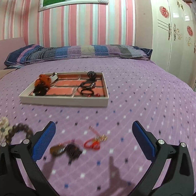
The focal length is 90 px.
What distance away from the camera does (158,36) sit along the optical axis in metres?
0.901

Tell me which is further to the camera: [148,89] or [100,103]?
[148,89]

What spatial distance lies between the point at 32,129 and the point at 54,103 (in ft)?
0.372

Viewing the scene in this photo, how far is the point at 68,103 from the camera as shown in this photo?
27.5 centimetres

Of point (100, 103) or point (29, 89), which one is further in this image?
point (29, 89)

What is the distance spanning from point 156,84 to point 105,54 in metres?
0.766

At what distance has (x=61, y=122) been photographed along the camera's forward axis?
0.223 metres

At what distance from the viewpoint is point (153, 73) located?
61.6 cm

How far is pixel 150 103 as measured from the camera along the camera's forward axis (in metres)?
0.301

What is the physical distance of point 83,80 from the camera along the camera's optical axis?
453 mm

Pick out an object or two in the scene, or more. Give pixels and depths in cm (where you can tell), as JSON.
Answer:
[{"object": "shallow tray", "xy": [66, 101], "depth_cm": 27.2}, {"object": "brown braided tie", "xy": [20, 129]}, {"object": "patchwork pillow", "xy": [78, 52], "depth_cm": 99.1}, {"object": "orange scrunchie", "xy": [43, 81], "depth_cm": 34.0}, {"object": "dark clip", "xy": [73, 151], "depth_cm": 14.5}, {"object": "white wardrobe", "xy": [174, 37]}]

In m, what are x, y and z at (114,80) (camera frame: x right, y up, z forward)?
(0.087, 0.087, 0.462)

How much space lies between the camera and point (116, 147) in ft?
0.558

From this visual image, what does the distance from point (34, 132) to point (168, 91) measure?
0.576 metres

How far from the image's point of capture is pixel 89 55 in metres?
1.007

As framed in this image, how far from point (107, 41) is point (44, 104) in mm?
1642

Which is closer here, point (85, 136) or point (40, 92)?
point (85, 136)

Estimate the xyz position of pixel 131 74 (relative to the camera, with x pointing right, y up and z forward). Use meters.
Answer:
(0.212, 0.142, 0.545)
